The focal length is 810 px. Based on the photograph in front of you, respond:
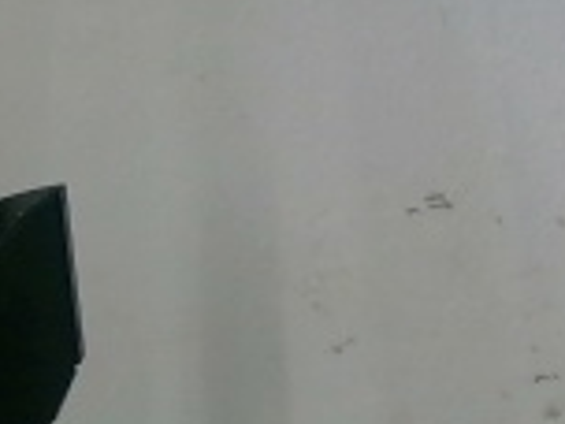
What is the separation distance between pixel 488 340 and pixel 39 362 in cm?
19.2

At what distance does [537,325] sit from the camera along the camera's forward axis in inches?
10.29

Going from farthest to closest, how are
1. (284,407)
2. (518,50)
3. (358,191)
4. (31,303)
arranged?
(518,50), (358,191), (284,407), (31,303)

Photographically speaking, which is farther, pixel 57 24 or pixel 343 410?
pixel 57 24

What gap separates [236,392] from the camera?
24.5cm

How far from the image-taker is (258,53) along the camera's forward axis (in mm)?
286

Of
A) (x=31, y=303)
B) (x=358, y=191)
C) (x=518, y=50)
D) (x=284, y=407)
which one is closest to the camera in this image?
(x=31, y=303)

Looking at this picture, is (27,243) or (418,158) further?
(418,158)

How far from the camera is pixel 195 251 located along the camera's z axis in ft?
0.850

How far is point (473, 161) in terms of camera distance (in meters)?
0.280

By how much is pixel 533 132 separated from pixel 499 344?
0.258ft

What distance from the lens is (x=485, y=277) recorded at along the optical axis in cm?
26.5

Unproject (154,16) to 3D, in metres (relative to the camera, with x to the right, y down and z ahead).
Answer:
(-0.046, -0.070, 0.288)

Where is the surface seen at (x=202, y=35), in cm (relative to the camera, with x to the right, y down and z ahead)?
(-2.8, -6.3, 28.7)

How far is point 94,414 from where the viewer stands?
0.239 metres

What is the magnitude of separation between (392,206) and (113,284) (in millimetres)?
94

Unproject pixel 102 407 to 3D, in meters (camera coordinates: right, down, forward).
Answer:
(-0.052, 0.057, 0.240)

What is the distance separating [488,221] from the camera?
0.894 ft

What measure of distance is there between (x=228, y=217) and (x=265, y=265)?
0.020m

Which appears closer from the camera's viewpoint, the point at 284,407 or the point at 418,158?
the point at 284,407

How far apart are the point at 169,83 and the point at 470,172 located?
0.356 feet

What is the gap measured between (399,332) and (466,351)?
0.87 inches

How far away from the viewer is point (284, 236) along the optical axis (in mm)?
264
